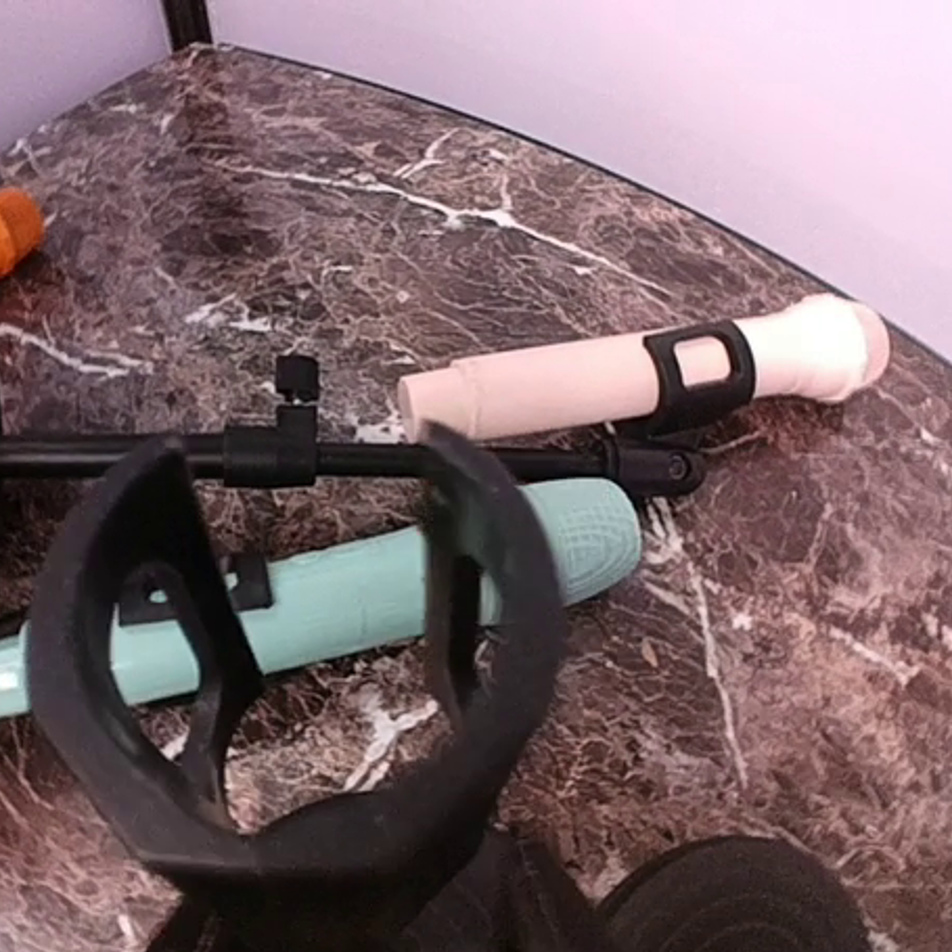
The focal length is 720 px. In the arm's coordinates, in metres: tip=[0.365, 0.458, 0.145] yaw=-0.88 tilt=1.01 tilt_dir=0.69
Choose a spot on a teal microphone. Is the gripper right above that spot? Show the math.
Teal microphone: pixel (346, 597)
Spot straight below the gripper: (383, 892)
Offset right in the image: about -0.011 m
Offset up in the image: about 0.082 m
Image right, in the arm's axes = (cos(yaw), sin(yaw)) = (cos(-0.88), sin(-0.88)) = (0.637, -0.771)
Image up, in the arm's axes = (-sin(yaw), cos(yaw)) = (0.771, 0.637)
Move = offset right * image right + offset up * image up = -0.011 * (0.637, -0.771) + 0.082 * (0.771, 0.637) = (0.056, 0.061) m
Goal = tip + move = (0.365, 0.458) + (0.056, 0.061) = (0.421, 0.519) m
Distance to move = sqrt(0.056^2 + 0.061^2) = 0.083 m
Lined up (within 0.02 m)? 0.083 >= 0.02, so no
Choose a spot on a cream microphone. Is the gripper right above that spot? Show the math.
Cream microphone: pixel (821, 350)
Spot straight below the gripper: (383, 892)
Offset right in the image: about 0.187 m
Offset up in the image: about 0.190 m
Image right, in the arm's axes = (cos(yaw), sin(yaw)) = (cos(-0.88), sin(-0.88)) = (0.637, -0.771)
Image up, in the arm's axes = (-sin(yaw), cos(yaw)) = (0.771, 0.637)
Move = offset right * image right + offset up * image up = 0.187 * (0.637, -0.771) + 0.190 * (0.771, 0.637) = (0.266, -0.023) m
Goal = tip + move = (0.365, 0.458) + (0.266, -0.023) = (0.631, 0.435) m
Distance to move = sqrt(0.266^2 + (-0.023)^2) = 0.267 m
Lined up (within 0.02 m)? 0.267 >= 0.02, so no
